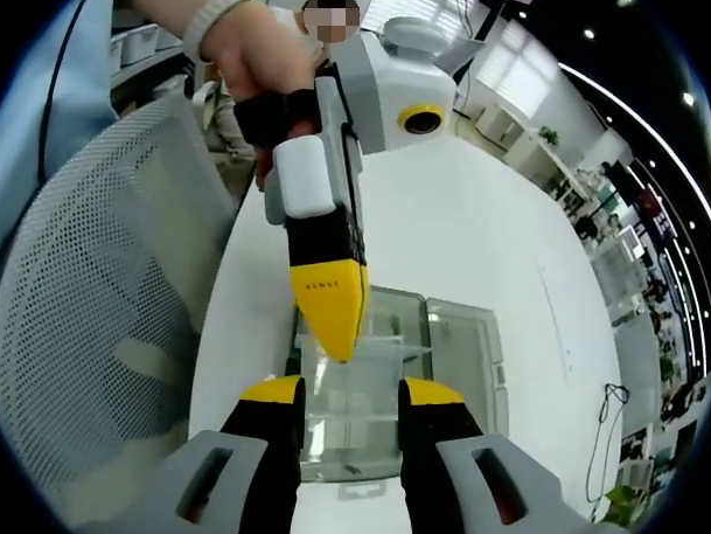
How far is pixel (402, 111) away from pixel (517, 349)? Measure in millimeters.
350

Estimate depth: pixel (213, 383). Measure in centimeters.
16.4

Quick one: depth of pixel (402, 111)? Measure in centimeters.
11.2

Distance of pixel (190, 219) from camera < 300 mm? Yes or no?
yes

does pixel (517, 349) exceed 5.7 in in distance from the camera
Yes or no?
yes

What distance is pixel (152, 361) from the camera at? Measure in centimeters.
15.6

